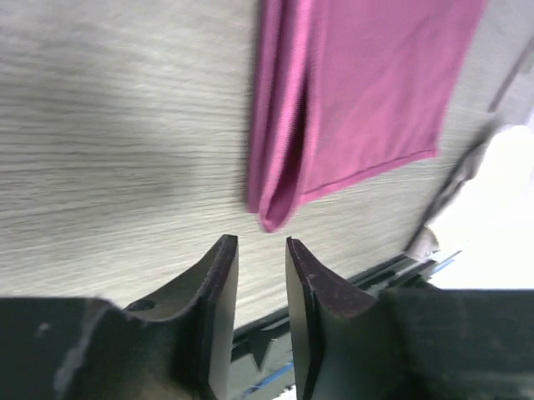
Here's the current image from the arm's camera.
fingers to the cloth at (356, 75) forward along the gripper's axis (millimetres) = 115
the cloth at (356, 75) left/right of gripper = right
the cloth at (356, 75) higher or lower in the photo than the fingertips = higher
